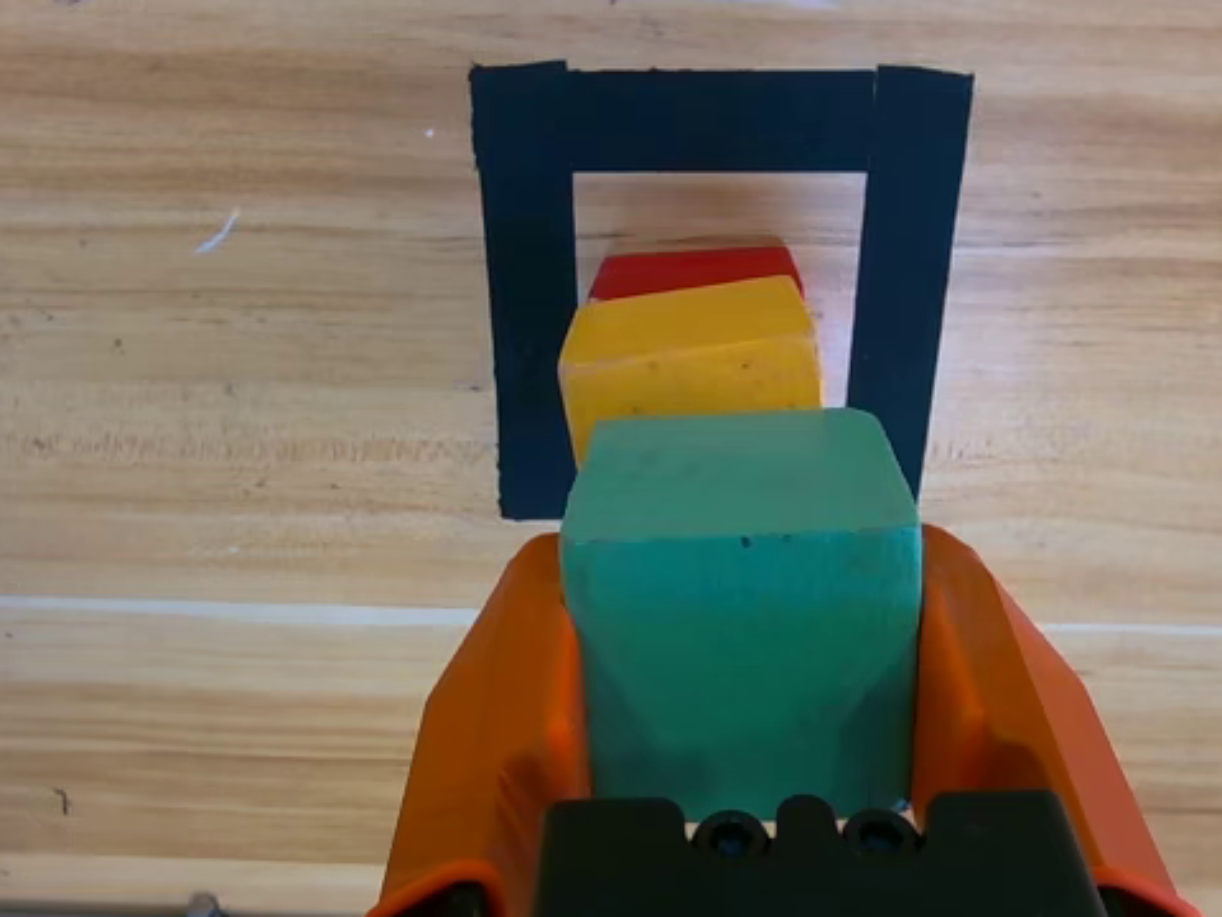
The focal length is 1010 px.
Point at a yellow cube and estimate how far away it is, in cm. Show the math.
Position in the image: (731, 347)
Edge pixels: (565, 388), (812, 330)
Size in the image = sqrt((812 - 565)^2 + (388 - 330)^2) = 254 px
True size ≈ 3.8 cm
Distance from the camera = focal length * true size / size in the image = 1010 * 3.8 / 254 = 15.1 cm
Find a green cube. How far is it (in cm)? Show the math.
Position in the image: (742, 551)
Edge pixels: (574, 620), (917, 609)
Size in the image = sqrt((917 - 574)^2 + (620 - 609)^2) = 343 px
True size ≈ 4.1 cm
Distance from the camera = focal length * true size / size in the image = 1010 * 4.1 / 343 = 12.1 cm
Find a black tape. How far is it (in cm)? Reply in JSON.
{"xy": [551, 120], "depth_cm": 20.8}
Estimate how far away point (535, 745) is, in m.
0.100
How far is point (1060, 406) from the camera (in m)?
0.232
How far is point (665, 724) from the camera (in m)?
0.124
